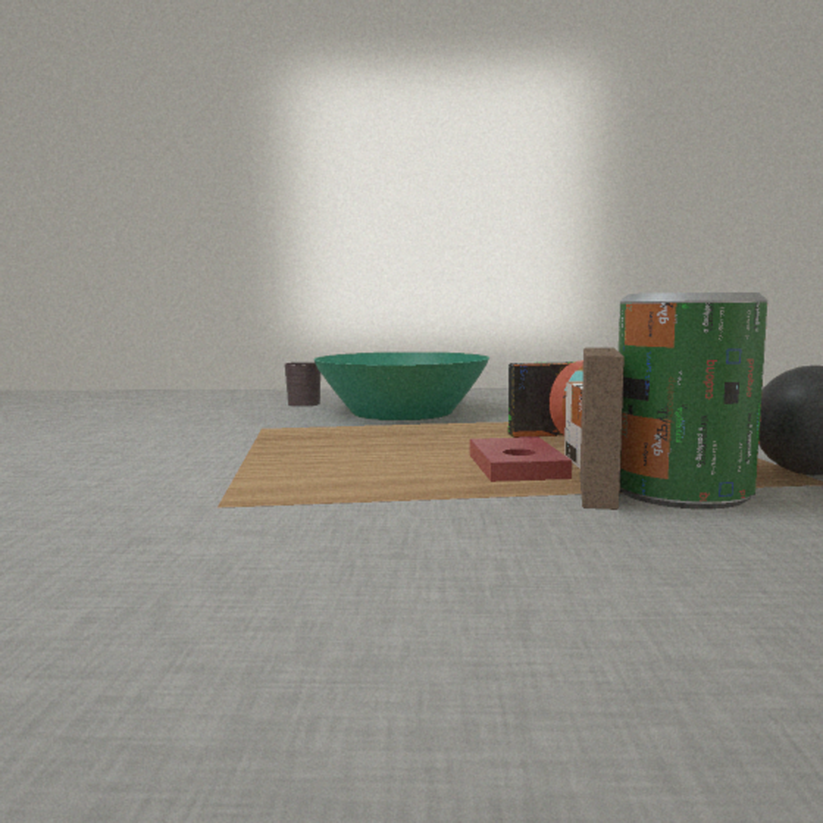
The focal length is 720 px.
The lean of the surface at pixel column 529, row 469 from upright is 2 degrees.
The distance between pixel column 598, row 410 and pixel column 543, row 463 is 0.076 m.
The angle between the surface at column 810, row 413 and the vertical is 15 degrees.
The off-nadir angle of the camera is 81 degrees.
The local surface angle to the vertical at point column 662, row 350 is 0 degrees.
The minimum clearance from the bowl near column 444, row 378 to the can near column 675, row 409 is 0.223 m.
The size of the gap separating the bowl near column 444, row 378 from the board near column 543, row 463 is 0.130 m.
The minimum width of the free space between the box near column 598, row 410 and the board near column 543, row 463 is 0.006 m.
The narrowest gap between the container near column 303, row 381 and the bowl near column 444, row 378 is 0.024 m.
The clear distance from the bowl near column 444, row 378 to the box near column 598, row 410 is 0.213 m.
